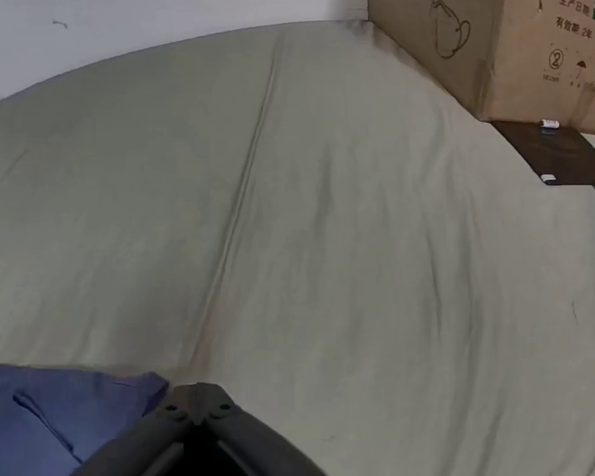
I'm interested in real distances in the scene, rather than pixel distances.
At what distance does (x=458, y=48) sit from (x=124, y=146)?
62.9cm

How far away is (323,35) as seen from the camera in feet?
2.592

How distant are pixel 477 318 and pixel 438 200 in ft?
0.505

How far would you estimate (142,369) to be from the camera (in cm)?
26.1

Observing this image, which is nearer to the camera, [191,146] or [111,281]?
[111,281]

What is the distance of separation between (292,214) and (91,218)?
260mm

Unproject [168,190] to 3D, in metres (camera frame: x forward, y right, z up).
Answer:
(0.410, -0.165, 0.063)

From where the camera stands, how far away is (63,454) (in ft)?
0.636

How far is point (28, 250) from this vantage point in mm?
345

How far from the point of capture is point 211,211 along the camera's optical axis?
0.384 meters

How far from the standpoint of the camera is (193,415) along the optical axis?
3.19 inches

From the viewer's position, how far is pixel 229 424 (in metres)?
0.078

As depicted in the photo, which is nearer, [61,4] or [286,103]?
[286,103]

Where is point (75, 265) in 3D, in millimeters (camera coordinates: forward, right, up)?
(331, -257, -31)

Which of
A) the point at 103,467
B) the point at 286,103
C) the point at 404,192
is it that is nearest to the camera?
the point at 103,467

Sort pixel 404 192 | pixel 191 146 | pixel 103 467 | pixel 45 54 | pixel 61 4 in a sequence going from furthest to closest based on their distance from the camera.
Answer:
pixel 45 54 → pixel 61 4 → pixel 191 146 → pixel 404 192 → pixel 103 467

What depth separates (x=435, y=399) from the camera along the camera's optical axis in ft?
0.846

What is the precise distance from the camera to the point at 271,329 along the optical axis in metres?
0.294

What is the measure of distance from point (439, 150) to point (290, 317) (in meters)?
0.335

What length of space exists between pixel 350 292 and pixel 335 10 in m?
0.923

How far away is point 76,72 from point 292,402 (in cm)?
105.2

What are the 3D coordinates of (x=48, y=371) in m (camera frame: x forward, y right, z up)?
(0.244, -0.232, -0.133)

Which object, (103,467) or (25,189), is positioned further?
(25,189)
